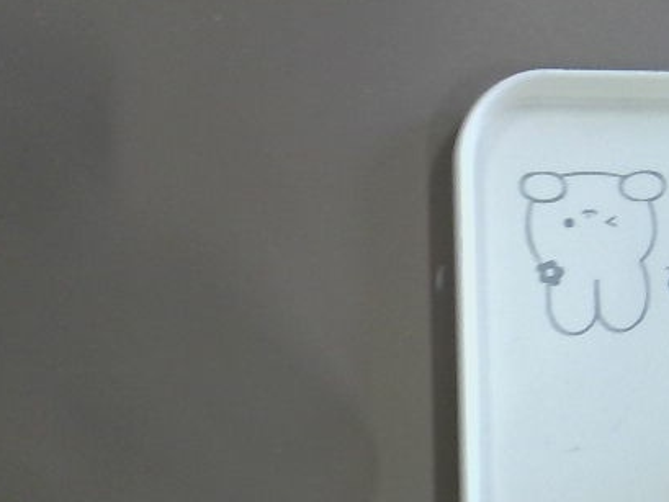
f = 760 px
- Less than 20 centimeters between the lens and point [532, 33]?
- no
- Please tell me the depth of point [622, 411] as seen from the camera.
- 29.3 centimeters
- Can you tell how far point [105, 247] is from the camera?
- 27.3 centimeters
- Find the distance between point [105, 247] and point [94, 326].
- 2.8 centimeters
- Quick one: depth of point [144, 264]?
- 27.4 centimeters
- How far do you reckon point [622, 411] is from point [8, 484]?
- 22.8 centimeters
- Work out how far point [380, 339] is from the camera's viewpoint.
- 28.4 centimeters
